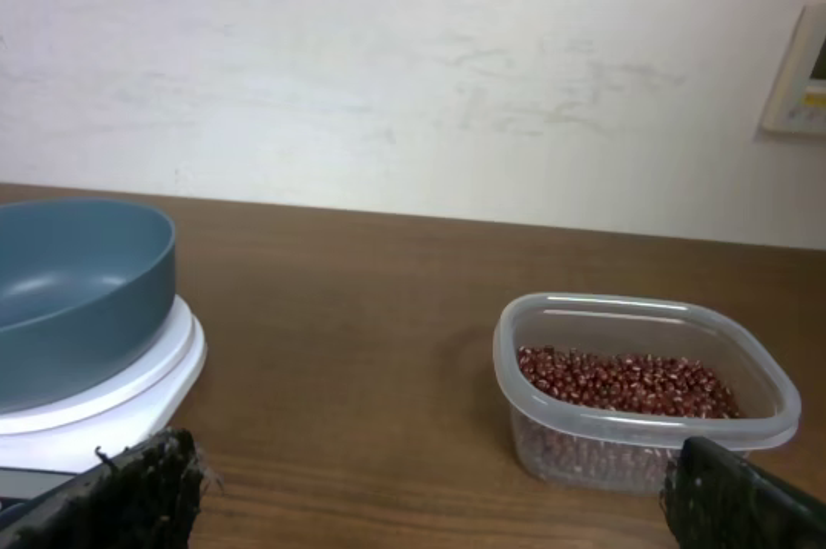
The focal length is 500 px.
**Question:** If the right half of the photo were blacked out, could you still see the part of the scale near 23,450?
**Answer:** yes

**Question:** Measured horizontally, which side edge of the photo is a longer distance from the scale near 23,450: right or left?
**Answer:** right

